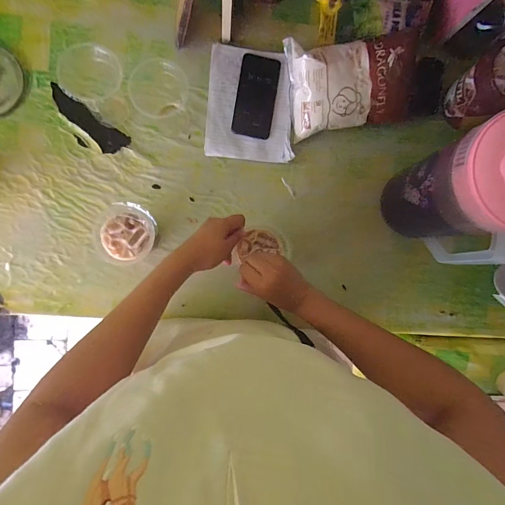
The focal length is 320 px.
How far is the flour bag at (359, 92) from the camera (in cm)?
59.2
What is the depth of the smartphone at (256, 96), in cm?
62.6
